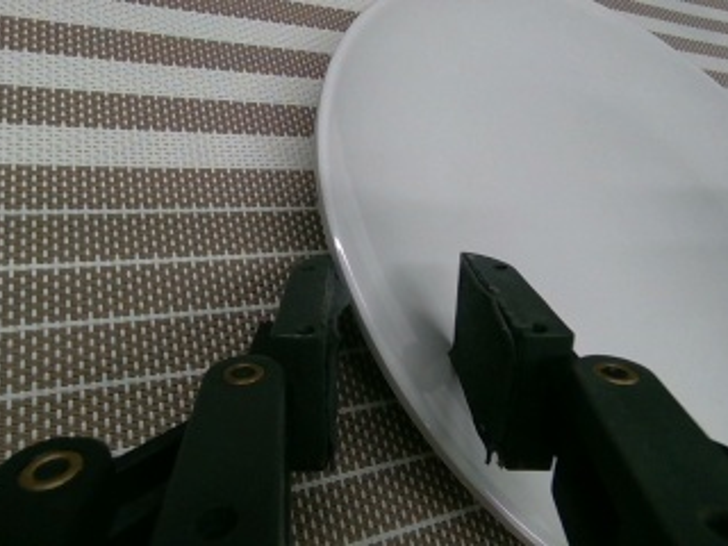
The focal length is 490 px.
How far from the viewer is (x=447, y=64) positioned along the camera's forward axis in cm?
15.5

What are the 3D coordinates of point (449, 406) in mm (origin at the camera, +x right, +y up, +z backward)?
(15, -24, -90)

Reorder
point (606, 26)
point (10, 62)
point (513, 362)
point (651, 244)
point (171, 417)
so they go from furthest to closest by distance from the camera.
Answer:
1. point (606, 26)
2. point (651, 244)
3. point (10, 62)
4. point (171, 417)
5. point (513, 362)

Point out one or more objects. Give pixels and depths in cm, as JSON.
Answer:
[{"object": "placemat", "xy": [46, 171], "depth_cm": 10.6}, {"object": "plate", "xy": [583, 149], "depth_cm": 17.5}]

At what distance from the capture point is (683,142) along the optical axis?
0.632ft

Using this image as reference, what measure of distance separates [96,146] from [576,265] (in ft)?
0.44

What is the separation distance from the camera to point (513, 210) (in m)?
0.15

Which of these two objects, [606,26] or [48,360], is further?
[606,26]

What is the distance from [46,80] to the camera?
0.380ft

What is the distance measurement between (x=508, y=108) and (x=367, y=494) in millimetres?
129

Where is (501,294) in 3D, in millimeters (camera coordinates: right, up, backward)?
(23, -4, -83)

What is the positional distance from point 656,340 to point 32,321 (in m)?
0.16

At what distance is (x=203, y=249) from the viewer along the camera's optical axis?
111mm

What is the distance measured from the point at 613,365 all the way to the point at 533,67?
0.14 meters

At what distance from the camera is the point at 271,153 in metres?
0.13

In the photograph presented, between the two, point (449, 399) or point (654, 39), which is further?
point (654, 39)

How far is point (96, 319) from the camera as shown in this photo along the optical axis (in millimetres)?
96

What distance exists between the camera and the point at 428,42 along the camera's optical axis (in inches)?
5.94
